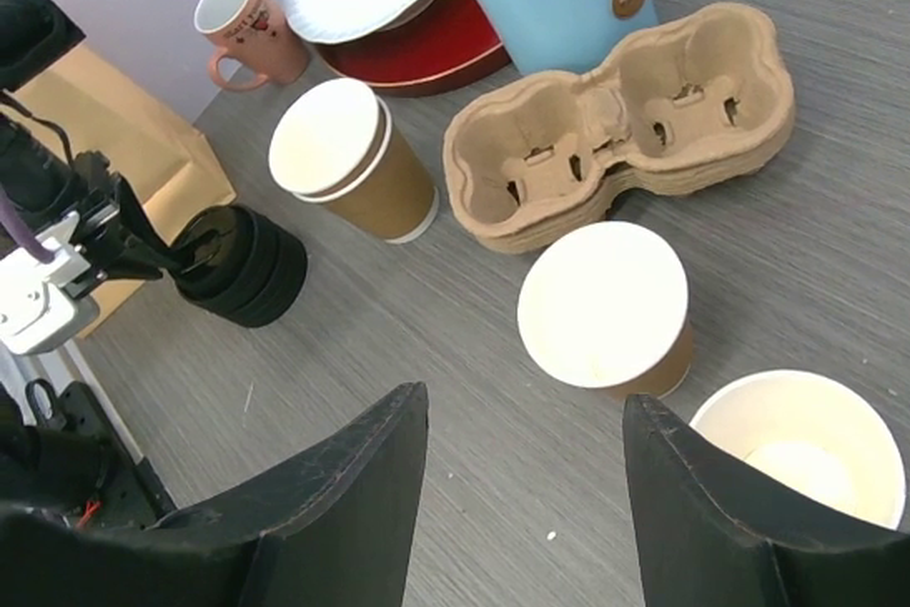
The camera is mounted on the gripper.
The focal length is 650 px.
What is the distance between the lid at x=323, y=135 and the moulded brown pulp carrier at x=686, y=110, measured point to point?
distance from the lid at x=323, y=135 to the moulded brown pulp carrier at x=686, y=110 is roughly 24.0 cm
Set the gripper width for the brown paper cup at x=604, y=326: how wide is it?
Side to side, the width of the brown paper cup at x=604, y=326 is about 8.7 cm.
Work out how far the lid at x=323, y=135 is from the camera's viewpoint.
The range from the camera to the lid at x=323, y=135 is 43.5 cm.
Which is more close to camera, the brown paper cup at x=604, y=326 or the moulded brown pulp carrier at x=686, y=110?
Of the brown paper cup at x=604, y=326 and the moulded brown pulp carrier at x=686, y=110, the camera is closer to the brown paper cup.
